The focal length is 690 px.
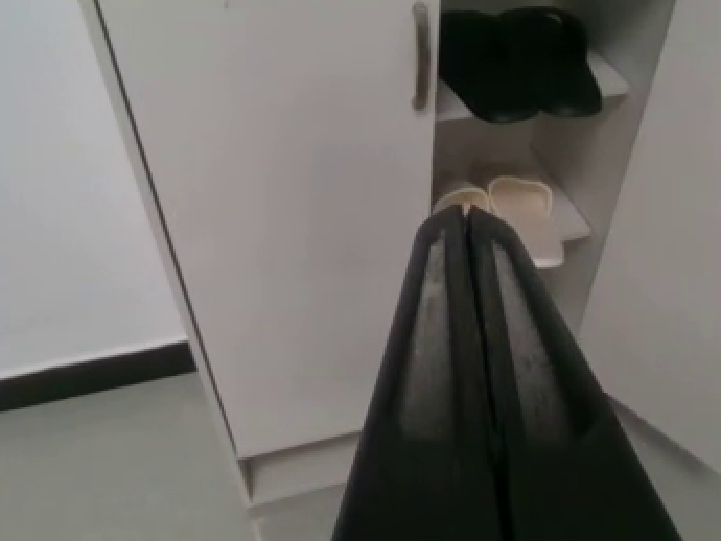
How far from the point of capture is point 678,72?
630 millimetres

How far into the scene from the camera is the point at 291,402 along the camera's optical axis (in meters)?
0.809

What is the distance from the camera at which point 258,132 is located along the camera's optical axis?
55.0 centimetres

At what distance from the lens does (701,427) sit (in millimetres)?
861

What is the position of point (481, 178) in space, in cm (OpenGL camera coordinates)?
(16.5, 12.4, -91.8)

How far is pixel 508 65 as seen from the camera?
0.703 metres

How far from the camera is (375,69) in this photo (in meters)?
0.537

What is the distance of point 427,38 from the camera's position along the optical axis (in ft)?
1.704

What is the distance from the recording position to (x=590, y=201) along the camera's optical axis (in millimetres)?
836

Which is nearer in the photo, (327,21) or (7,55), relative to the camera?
(327,21)

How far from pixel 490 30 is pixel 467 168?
9.33 inches

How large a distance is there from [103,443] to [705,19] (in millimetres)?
967

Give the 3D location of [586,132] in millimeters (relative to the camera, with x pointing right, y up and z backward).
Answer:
(274, 167, -811)

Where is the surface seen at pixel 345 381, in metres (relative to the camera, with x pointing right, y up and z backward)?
(-0.016, -0.130, -0.811)

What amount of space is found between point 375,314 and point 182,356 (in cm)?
48.0

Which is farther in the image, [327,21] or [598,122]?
[598,122]

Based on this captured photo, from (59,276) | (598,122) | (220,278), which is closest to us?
(220,278)

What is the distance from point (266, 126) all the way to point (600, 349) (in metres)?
0.580

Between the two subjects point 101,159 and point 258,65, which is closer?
point 258,65

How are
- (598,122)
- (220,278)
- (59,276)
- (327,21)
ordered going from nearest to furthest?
(327,21) < (220,278) < (598,122) < (59,276)

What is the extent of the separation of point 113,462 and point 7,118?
518 millimetres

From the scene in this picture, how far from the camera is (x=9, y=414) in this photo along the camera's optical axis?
1100 millimetres

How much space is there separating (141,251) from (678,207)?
2.247 ft
